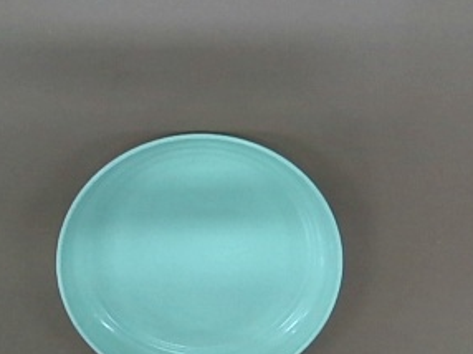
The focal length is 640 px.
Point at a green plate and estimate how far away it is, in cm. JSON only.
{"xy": [202, 255], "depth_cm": 46.4}
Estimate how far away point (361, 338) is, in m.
0.498
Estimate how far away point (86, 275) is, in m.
0.454
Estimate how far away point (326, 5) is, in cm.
42.1
